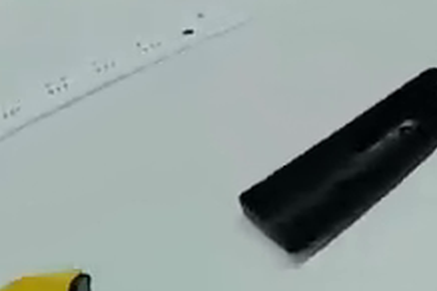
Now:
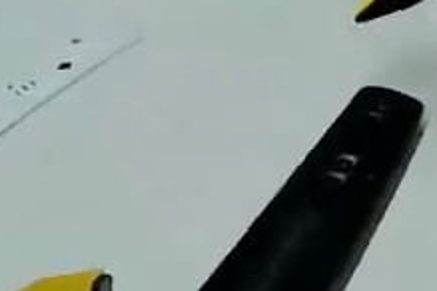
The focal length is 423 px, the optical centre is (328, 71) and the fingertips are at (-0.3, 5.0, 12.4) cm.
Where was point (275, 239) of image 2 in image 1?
[322, 166]
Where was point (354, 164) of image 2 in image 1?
[412, 130]
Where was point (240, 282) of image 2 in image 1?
[281, 188]
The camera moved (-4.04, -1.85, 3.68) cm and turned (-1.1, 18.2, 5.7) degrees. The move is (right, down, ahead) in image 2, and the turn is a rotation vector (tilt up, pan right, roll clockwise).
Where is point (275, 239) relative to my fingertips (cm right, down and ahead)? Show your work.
In image 1: (322, 166)
Lens distortion: significant, but it mostly cancels in the depth
Corrected for the turn = (322, 166) rotated by (1.1, -18.2, -5.7) degrees = (193, 169)
Parallax in x = 193 - 275 = -82 px
Pixels from centre = 193 - 328 = -135 px
Depth = (focal length * move right - pixels from centre * move ahead) / parallax = (423 * (-4.04) - (-135) * 3.68) / (-82) = (-1708.92 - (-496.8)) / (-82) = -1212.12 / (-82) = 14.8 cm
Right of the camera: about -2.0 cm
Down from the camera: about 6.3 cm
From the fingertips = (right, down, depth) - fingertips = (-2.0, 6.3, 14.8) - (-0.3, 5.0, 12.4) = (-1.7, 1.3, 2.4) cm
Between the fingers? no
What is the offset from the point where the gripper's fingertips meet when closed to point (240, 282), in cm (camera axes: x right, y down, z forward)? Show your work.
In image 1: (281, 188)
Lens distortion: too large to triangulate
Estimated depth: about 13.1 cm
Right of the camera: about -3.0 cm
Down from the camera: about 7.3 cm
From the fingertips = (right, down, depth) - fingertips = (-3.0, 7.3, 13.1) - (-0.3, 5.0, 12.4) = (-2.7, 2.3, 0.7) cm
Between the fingers? no
